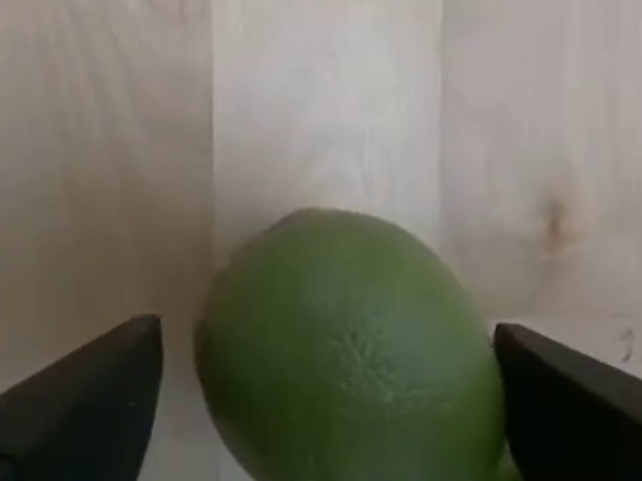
**Give me the fingertip distance to the green fruit located at (345, 359).**
2.6cm

